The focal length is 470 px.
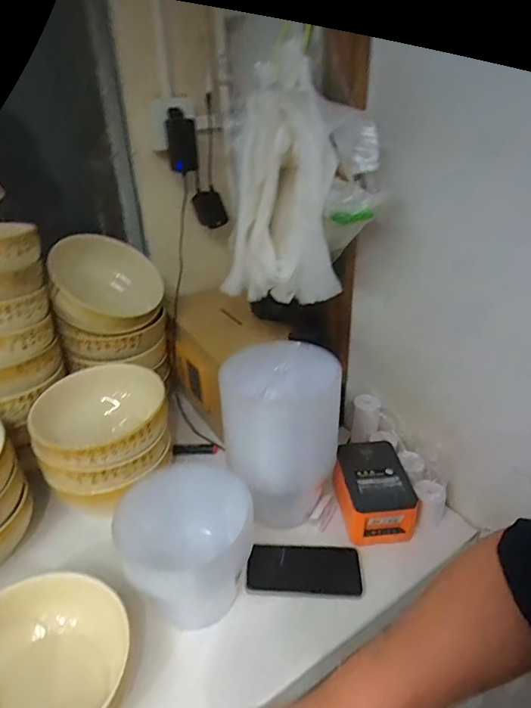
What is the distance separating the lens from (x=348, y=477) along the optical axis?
2.360 feet

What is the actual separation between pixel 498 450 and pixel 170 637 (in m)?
0.506

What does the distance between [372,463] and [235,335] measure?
33.8 cm

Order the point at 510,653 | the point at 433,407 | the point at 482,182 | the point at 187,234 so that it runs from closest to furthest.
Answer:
1. the point at 510,653
2. the point at 482,182
3. the point at 433,407
4. the point at 187,234

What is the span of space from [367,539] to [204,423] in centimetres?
41.3

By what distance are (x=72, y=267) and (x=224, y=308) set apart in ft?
1.015

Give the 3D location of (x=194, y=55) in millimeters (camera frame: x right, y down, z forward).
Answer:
(-125, -528, 824)

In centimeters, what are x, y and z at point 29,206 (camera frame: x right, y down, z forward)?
(-100.2, -62.7, 197.2)

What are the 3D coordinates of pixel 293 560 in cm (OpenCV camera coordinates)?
(4.0, 30.0, 67.5)

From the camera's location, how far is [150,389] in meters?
0.784

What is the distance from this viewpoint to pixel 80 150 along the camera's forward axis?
1202mm

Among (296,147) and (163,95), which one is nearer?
(296,147)

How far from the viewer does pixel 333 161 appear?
58.8 cm

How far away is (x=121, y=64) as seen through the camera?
2.671 ft

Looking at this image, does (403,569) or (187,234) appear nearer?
(403,569)

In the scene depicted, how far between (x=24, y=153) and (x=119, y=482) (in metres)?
1.782

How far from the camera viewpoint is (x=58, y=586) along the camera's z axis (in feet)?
1.903

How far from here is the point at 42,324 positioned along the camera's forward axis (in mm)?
761

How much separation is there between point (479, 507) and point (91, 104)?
45.36 inches

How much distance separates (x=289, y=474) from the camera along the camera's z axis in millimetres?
707

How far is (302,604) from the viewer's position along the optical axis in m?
0.627

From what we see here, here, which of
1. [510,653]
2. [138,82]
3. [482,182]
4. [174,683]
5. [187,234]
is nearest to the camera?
[510,653]

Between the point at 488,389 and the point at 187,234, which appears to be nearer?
the point at 488,389
